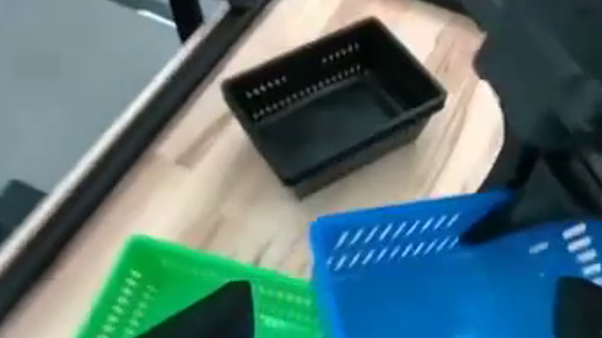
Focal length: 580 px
- What is the projected distance from the fingertips to the green basket seen at (165, 273) along the approach direction?
Options: 36 mm | 290 mm | 145 mm | 72 mm
- 290 mm
- How far is the black basket seen at (339, 101) beyond where the jaws currently end, along the gripper axis?
Options: 137 mm | 441 mm | 246 mm | 76 mm
- 441 mm
- Work out how far left or right the black basket seen at (339, 101) is from the claw.
Options: right: 23 mm | left: 23 mm
- left: 23 mm
- How far laterally do the gripper fingers have to travel to be aligned with the green basket seen at (165, 273)?
Options: right: 150 mm | left: 150 mm
- left: 150 mm
